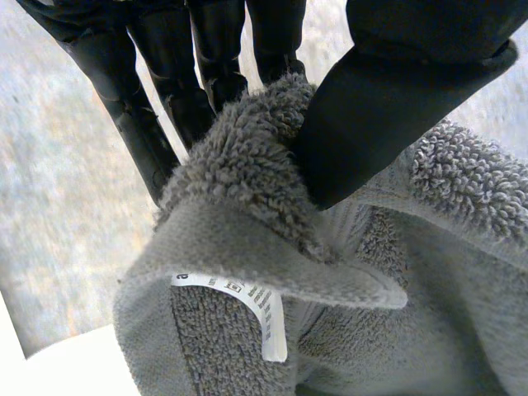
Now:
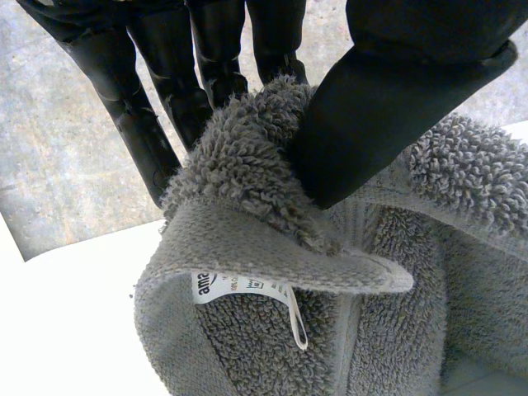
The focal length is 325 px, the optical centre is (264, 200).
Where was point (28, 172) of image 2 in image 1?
[38, 268]
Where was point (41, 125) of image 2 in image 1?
[54, 224]
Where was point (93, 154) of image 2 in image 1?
[101, 247]
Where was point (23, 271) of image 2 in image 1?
[23, 373]
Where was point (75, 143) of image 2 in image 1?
[84, 239]
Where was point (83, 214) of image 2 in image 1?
[88, 307]
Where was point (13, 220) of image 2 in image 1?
[19, 317]
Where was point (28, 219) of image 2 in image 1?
[34, 314]
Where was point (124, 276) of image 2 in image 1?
[126, 380]
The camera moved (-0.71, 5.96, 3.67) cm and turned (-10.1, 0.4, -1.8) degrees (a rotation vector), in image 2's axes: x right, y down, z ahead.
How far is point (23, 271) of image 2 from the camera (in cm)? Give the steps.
In image 1: (23, 373)
Lens distortion: small
Corrected for the turn = (23, 373) rotated by (10.1, -0.4, 1.8) degrees = (33, 299)
Disparity in y = 299 - 271 = 28 px
Pixels from centre = 299 - 200 = 99 px
Depth = (focal length * move down - pixels from centre * move ahead) / disparity = (325 * 5.96 - 99 * 3.67) / 28 = (1937 - 363.33) / 28 = 1573.67 / 28 = 56.2 cm
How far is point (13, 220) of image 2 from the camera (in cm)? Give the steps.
In image 1: (19, 317)
Lens distortion: small
Corrected for the turn = (19, 317) rotated by (10.1, -0.4, 1.8) degrees = (24, 249)
Disparity in y = 249 - 220 = 29 px
Pixels from centre = 249 - 200 = 49 px
Depth = (focal length * move down - pixels from centre * move ahead) / disparity = (325 * 5.96 - 49 * 3.67) / 29 = (1937 - 179.83) / 29 = 1757.17 / 29 = 60.6 cm
